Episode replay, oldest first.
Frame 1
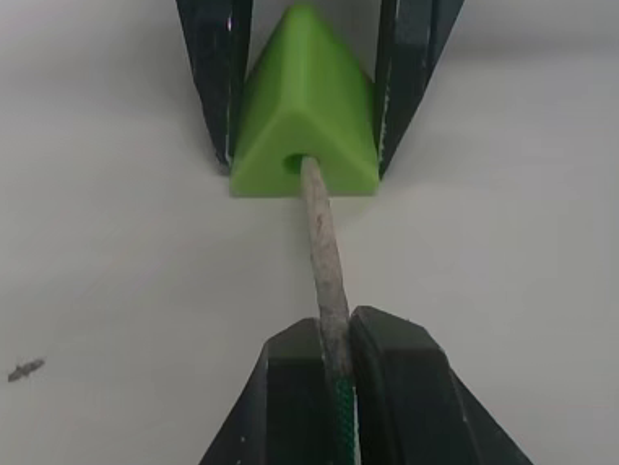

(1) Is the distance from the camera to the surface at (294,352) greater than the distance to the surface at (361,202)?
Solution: no
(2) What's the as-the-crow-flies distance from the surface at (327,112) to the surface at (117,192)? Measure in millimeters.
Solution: 48 mm
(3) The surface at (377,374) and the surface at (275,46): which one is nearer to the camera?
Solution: the surface at (377,374)
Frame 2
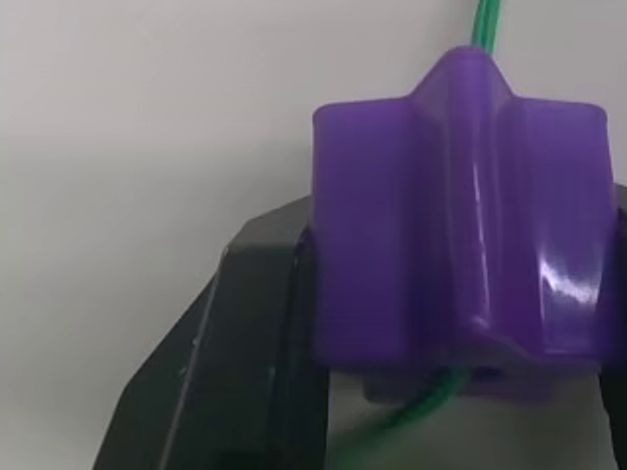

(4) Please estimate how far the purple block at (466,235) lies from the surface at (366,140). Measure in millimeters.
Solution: 18 mm
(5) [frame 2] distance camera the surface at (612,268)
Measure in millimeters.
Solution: 75 mm
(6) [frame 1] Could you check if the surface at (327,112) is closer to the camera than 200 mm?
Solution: yes
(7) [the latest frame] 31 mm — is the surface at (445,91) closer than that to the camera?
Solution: no
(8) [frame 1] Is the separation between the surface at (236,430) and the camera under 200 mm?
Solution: yes
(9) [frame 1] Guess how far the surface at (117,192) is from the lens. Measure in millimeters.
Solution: 136 mm
